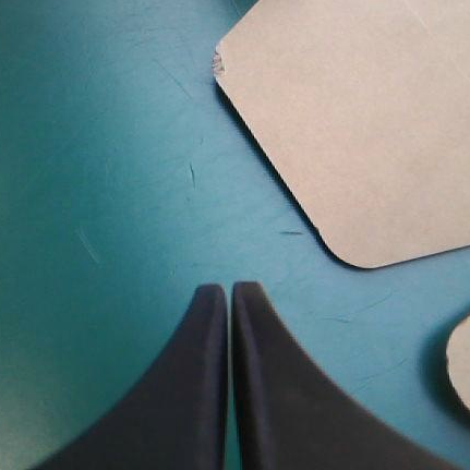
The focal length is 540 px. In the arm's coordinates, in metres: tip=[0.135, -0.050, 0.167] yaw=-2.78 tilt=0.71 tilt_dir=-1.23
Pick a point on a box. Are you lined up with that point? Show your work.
Box: at (402, 99)
Where the gripper would land if lowered vertically: (226, 344)
Error right in the picture: about 0.076 m
Error up in the picture: about 0.096 m
Picture right, in the arm's axes = (cos(yaw), sin(yaw)) = (cos(-2.78), sin(-2.78)) = (-0.935, -0.354)
Picture up, in the arm's axes = (-sin(yaw), cos(yaw)) = (0.354, -0.935)
Move = error right * picture right + error up * picture up = 0.076 * (-0.935, -0.354) + 0.096 * (0.354, -0.935) = (-0.037, -0.117) m
New position = tip + move = (0.135, -0.050) + (-0.037, -0.117) = (0.098, -0.167) m
Distance to move = sqrt((-0.037)^2 + (-0.117)^2) = 0.123 m
Lined up (within 0.02 m)? 0.123 >= 0.02, so no
